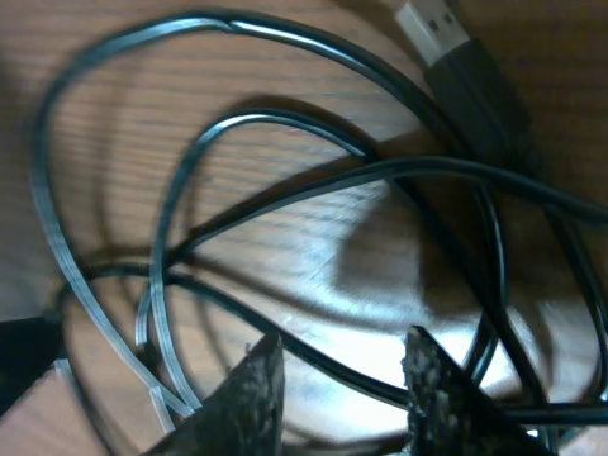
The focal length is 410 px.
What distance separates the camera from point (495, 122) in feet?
0.249

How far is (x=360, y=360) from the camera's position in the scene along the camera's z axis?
0.120 metres

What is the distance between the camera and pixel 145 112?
0.127 meters

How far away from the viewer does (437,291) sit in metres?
0.104

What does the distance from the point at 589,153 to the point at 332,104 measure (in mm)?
59

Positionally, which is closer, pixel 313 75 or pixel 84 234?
pixel 313 75

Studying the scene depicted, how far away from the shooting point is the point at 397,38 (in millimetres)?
91

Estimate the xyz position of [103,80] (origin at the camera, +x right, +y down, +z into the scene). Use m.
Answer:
(-0.061, -0.045, 0.130)

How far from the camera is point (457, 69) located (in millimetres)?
74

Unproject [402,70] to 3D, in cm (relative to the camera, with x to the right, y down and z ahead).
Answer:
(2.3, -3.6, 9.3)

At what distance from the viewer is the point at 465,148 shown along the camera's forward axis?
0.091m

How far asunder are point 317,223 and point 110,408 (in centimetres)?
13.1

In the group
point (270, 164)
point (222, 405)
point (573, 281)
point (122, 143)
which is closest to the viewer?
point (222, 405)

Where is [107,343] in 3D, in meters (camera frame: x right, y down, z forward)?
(-0.076, 0.045, 0.165)

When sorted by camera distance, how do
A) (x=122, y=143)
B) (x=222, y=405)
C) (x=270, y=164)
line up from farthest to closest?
(x=122, y=143) > (x=270, y=164) > (x=222, y=405)

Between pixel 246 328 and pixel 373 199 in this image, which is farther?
pixel 246 328

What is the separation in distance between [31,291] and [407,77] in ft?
0.559

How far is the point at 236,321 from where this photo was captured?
0.442 ft

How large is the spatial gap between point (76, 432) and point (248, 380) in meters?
0.164

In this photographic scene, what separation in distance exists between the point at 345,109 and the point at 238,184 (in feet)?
0.125

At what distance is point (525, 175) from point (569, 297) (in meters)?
0.033

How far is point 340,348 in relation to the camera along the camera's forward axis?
0.121 m

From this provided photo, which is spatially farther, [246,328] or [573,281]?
[246,328]
